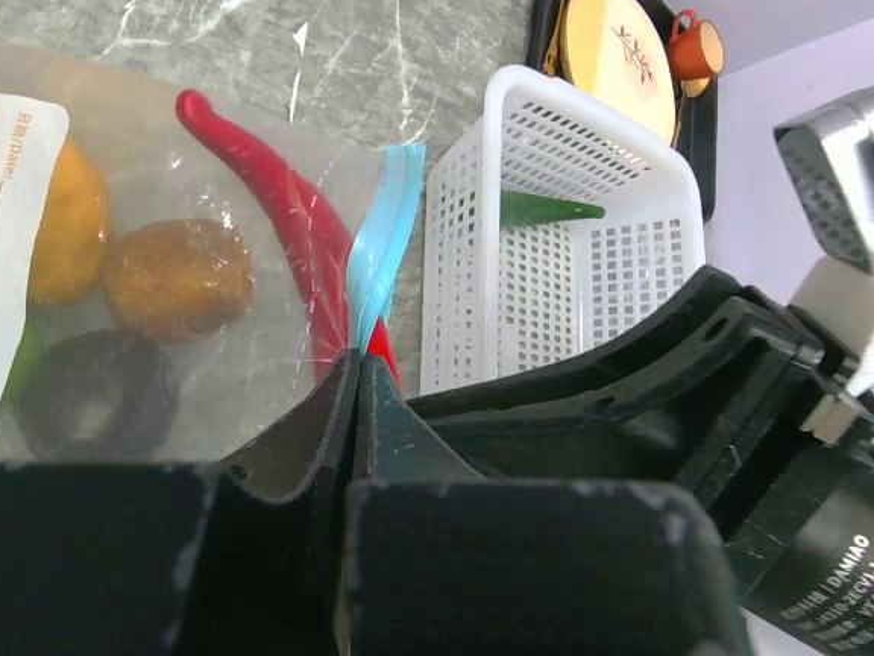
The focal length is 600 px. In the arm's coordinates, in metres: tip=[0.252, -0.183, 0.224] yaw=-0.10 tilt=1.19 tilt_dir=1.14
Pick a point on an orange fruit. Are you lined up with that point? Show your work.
Orange fruit: pixel (75, 234)
Spot straight below the gripper: (118, 385)
Error right in the picture ≈ -0.040 m
Error up in the picture ≈ 0.060 m
Picture right, in the arm's axes = (cos(yaw), sin(yaw)) = (cos(-0.10), sin(-0.10)) = (0.995, -0.100)
Picture up, in the arm's axes = (-sin(yaw), cos(yaw)) = (0.100, 0.995)
Move = error right × picture right + error up × picture up = -0.040 × (0.995, -0.100) + 0.060 × (0.100, 0.995) = (-0.034, 0.064) m
Goal = tip + move = (0.252, -0.183) + (-0.034, 0.064) = (0.218, -0.119) m
Distance to move = √((-0.034)² + 0.064²) = 0.072 m
Lined up (within 0.02 m)? 0.072 ≥ 0.02, so no
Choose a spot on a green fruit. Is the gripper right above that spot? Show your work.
Green fruit: pixel (31, 345)
Spot straight below the gripper: (118, 385)
Error right in the picture ≈ -0.051 m
Error up in the picture ≈ 0.013 m
Picture right, in the arm's axes = (cos(yaw), sin(yaw)) = (cos(-0.10), sin(-0.10)) = (0.995, -0.100)
Picture up, in the arm's axes = (-sin(yaw), cos(yaw)) = (0.100, 0.995)
Move = error right × picture right + error up × picture up = -0.051 × (0.995, -0.100) + 0.013 × (0.100, 0.995) = (-0.049, 0.018) m
Goal = tip + move = (0.252, -0.183) + (-0.049, 0.018) = (0.203, -0.165) m
Distance to move = √((-0.049)² + 0.018²) = 0.052 m
Lined up (within 0.02 m)? 0.052 ≥ 0.02, so no
